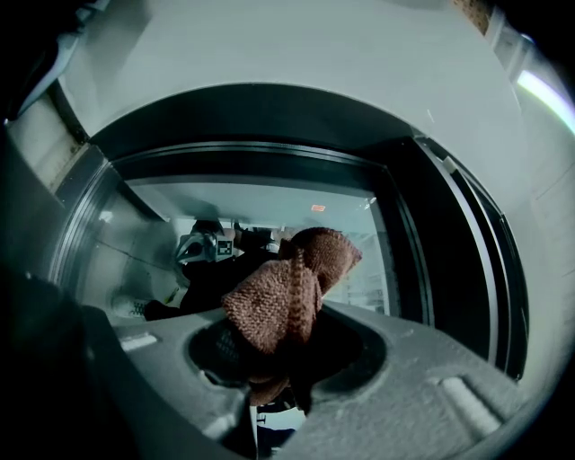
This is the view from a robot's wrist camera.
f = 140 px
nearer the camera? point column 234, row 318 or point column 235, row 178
point column 234, row 318

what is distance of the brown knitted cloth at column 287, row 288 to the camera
0.071 m

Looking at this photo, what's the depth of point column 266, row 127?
0.204 m

